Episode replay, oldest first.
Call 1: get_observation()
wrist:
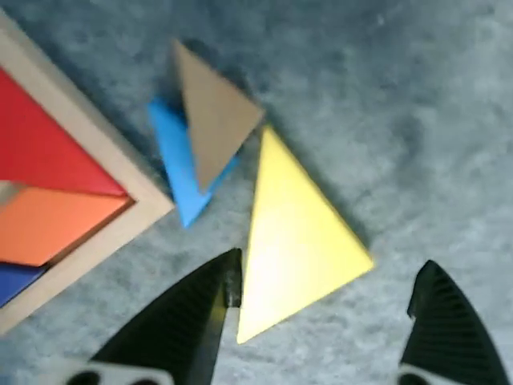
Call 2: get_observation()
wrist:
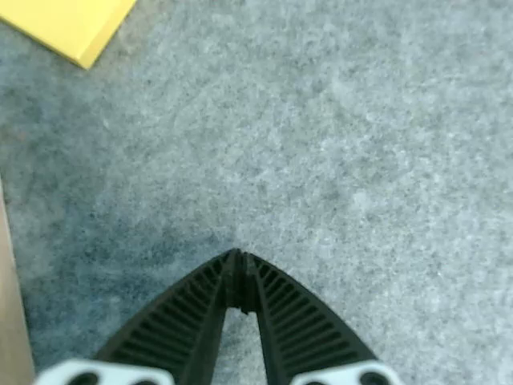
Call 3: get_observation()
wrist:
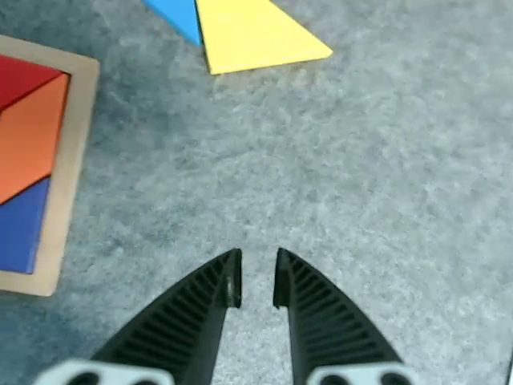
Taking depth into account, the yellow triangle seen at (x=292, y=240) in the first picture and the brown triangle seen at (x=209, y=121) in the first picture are 2.2 inches apart.
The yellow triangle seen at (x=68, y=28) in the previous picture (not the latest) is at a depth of 5.6 inches.
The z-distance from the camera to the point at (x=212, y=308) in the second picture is 3.8 inches.
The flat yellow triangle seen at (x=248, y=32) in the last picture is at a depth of 7.7 inches.
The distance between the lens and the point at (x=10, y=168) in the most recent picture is 6.8 inches.
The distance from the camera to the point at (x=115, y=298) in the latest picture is 7.7 inches.
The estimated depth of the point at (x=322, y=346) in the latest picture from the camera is 3.3 inches.
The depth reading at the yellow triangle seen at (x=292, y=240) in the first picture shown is 5.4 inches.
